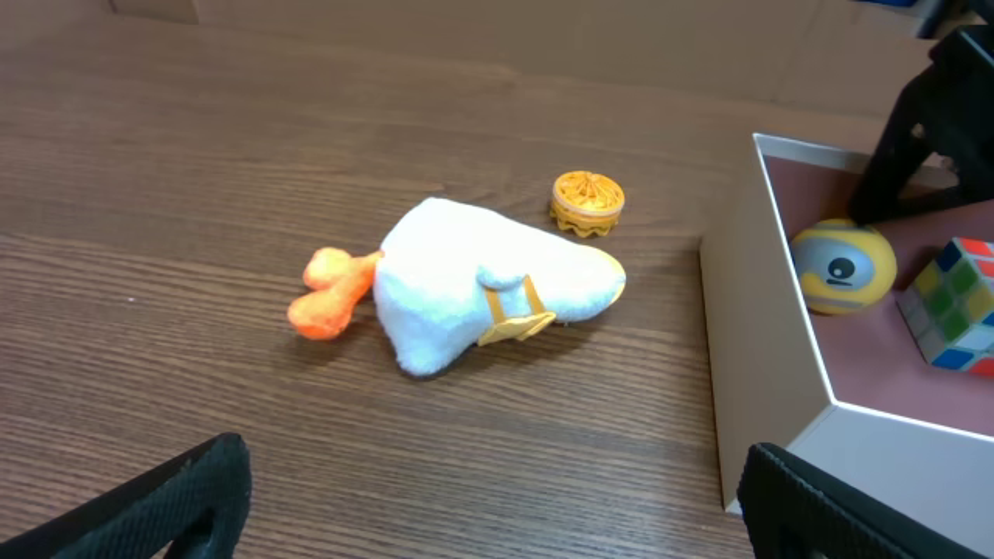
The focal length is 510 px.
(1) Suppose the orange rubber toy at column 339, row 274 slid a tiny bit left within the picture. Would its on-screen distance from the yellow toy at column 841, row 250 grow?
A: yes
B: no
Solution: A
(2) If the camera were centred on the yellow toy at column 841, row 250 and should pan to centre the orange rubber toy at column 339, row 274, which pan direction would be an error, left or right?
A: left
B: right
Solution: B
